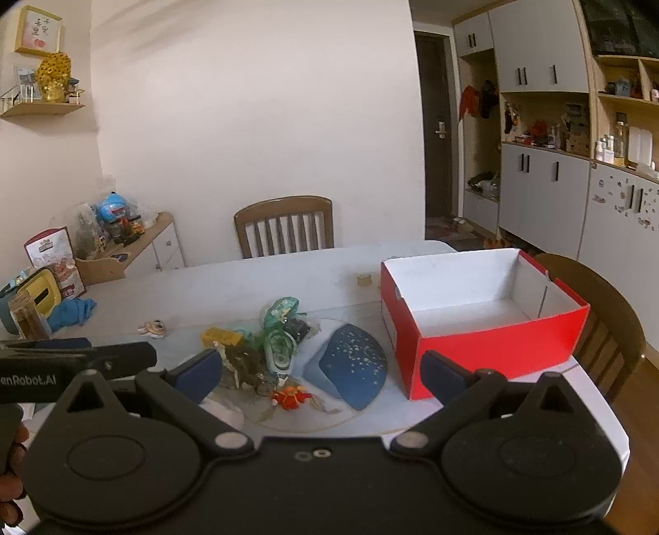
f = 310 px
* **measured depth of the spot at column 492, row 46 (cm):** 177
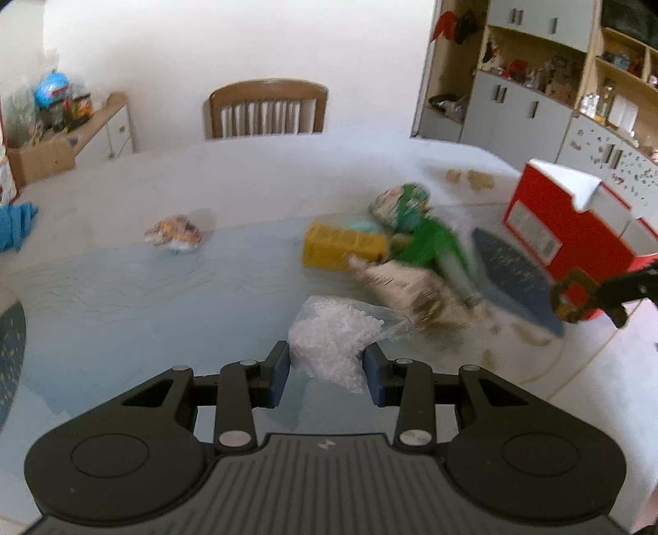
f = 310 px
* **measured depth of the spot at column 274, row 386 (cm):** 10
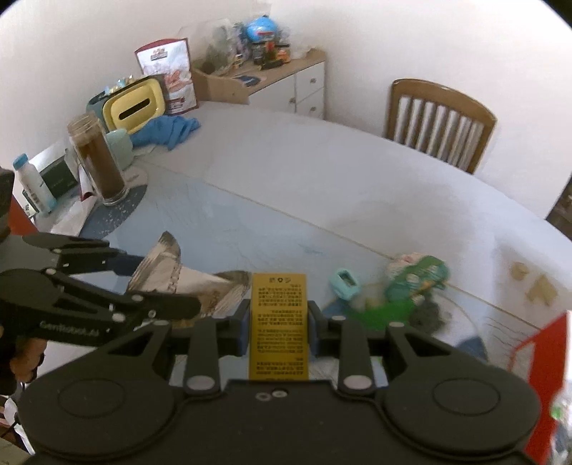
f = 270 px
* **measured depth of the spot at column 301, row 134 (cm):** 54
